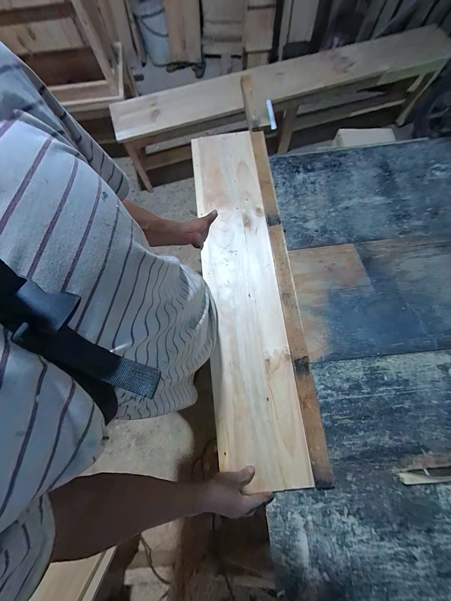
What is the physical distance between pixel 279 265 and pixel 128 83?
2.049 m

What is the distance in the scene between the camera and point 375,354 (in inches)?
23.24

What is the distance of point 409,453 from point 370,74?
184.7 cm

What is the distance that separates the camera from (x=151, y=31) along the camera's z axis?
179.3 cm

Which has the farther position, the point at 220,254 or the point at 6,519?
the point at 220,254

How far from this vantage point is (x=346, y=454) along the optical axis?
531 millimetres

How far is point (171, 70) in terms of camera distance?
6.477ft

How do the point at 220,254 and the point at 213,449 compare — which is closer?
the point at 220,254

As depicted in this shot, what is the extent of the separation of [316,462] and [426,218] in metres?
0.796

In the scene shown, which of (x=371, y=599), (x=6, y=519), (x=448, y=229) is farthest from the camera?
(x=448, y=229)

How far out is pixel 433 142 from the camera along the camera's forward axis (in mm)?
737

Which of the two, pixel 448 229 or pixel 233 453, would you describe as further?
pixel 448 229

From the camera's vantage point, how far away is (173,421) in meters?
1.283

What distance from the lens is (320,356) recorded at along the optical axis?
0.599m

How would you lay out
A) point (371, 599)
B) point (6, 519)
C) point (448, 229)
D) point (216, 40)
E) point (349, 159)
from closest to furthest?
point (6, 519)
point (371, 599)
point (448, 229)
point (349, 159)
point (216, 40)

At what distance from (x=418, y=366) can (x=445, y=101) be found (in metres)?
2.040

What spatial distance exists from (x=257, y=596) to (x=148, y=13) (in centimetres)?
370.5

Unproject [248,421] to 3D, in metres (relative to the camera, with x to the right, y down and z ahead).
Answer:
(0.059, 0.307, 0.543)

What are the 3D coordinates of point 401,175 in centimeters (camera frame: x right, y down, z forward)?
(58.7, -41.9, 71.5)

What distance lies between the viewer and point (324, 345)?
0.606 meters

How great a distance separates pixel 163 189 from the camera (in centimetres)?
170.4

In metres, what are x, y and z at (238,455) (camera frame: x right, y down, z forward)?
(0.032, 0.384, 0.530)

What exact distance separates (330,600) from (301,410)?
38.2 centimetres
